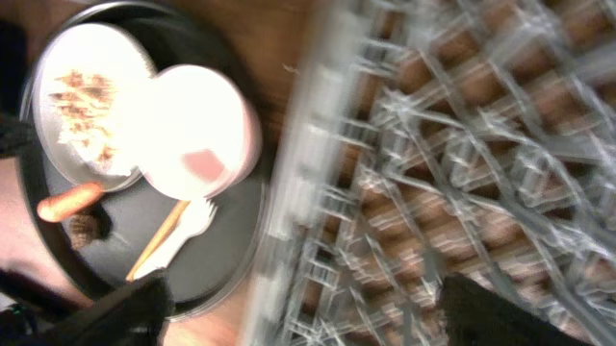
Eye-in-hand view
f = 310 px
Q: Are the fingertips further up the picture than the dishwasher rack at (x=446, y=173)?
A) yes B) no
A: B)
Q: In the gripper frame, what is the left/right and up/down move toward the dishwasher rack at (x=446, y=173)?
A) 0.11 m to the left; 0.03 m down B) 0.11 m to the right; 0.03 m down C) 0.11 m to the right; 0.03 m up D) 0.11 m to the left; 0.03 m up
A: B)
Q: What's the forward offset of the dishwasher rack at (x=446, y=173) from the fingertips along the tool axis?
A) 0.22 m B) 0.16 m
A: B)
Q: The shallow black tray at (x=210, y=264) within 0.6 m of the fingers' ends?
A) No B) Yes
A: B)
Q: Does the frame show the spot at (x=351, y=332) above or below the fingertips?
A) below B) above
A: A)
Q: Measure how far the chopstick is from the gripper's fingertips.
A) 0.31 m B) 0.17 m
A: A)
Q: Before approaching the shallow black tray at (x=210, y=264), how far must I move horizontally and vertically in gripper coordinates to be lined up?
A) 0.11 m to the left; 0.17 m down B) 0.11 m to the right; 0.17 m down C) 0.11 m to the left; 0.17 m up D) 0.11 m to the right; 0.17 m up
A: A)
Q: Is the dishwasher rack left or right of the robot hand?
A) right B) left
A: A)
